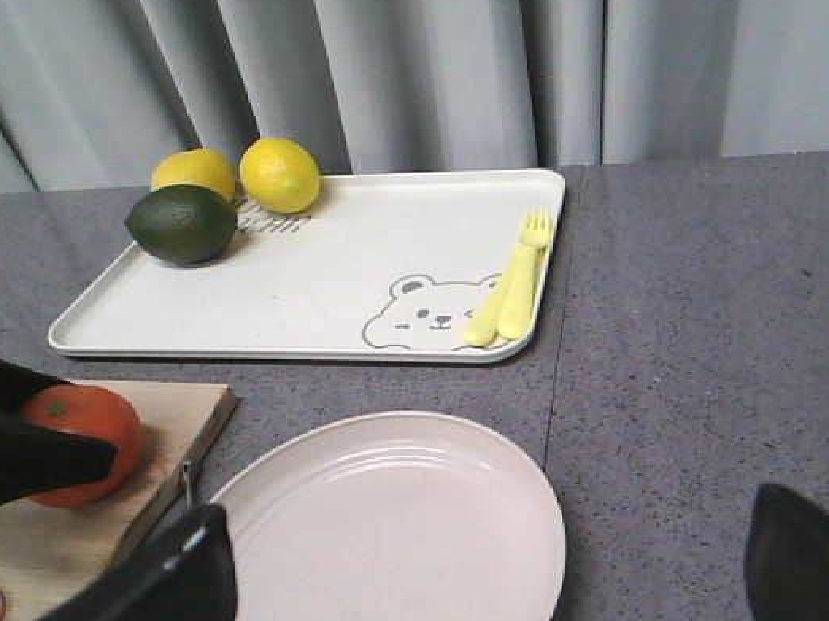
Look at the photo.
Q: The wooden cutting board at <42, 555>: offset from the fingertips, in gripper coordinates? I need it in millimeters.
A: You'd move 242 mm to the left, 186 mm down and 256 mm forward.
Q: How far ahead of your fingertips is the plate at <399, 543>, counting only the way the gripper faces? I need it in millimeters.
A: Still 251 mm.
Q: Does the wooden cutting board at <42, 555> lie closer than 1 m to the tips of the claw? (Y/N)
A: Y
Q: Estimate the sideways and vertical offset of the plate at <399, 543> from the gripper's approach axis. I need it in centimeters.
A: In the end effector's frame, pointing the fingers straight at the plate at <399, 543> calls for a shift of 5 cm to the left and 18 cm down.
